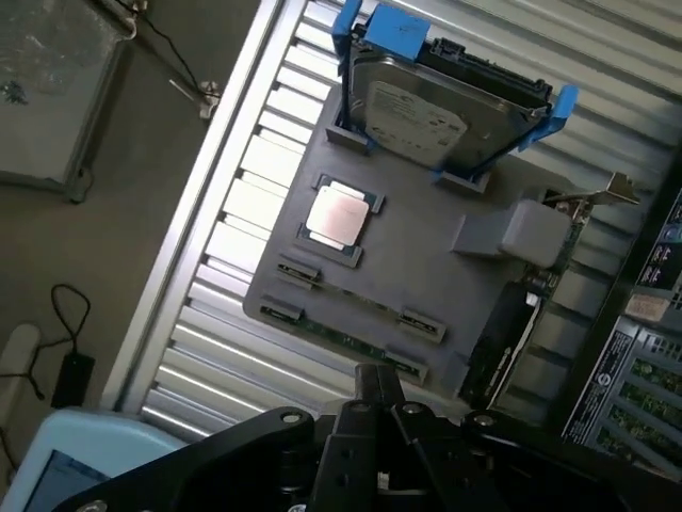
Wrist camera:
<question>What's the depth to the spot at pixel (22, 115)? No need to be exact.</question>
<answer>Somewhere near 100 cm.</answer>
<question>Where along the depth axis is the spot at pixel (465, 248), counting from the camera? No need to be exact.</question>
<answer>31 cm from the camera.</answer>
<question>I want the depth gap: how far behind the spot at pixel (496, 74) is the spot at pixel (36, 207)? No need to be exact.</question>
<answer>It's 104 cm farther away.</answer>
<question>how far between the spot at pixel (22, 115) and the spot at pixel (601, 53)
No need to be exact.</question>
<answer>Roughly 120 cm in a straight line.</answer>
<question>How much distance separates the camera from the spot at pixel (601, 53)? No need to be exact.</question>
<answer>35 cm, roughly.</answer>
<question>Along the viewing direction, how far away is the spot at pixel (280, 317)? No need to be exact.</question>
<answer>The depth is 34 cm.</answer>
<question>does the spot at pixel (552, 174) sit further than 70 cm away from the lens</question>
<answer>Nope.</answer>
